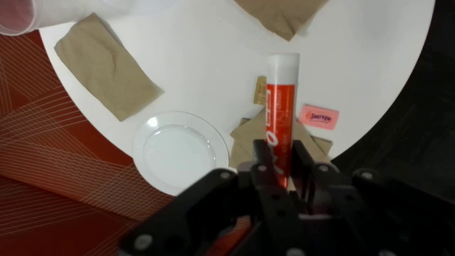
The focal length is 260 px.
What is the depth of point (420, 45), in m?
0.381
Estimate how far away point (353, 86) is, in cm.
41.6
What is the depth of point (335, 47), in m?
0.396
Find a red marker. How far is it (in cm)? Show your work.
Location: (283, 103)
Edges: (265, 118), (293, 121)
Size in pixels = √((293 - 265)² + (121 - 118)²) = 28 px
Real size ≈ 1.6 cm
Depth = focal length × real size / size in pixels = 260 × 1.6 / 28 = 14.9 cm
